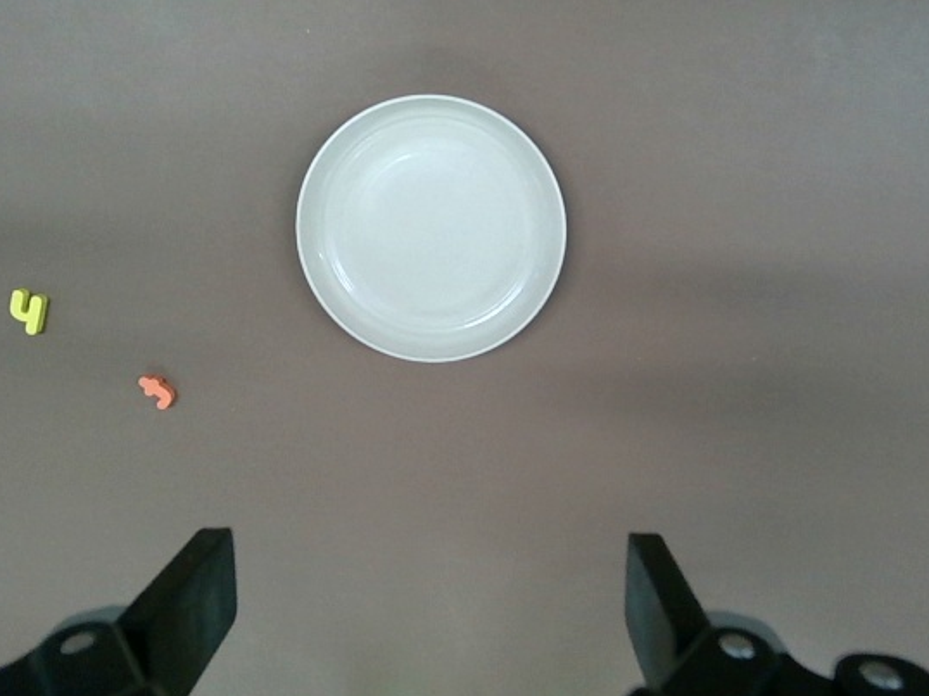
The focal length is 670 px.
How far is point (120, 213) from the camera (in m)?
0.517
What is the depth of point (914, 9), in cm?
47.2
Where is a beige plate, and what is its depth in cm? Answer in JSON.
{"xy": [432, 228], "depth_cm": 51.2}
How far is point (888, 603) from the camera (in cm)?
59.9
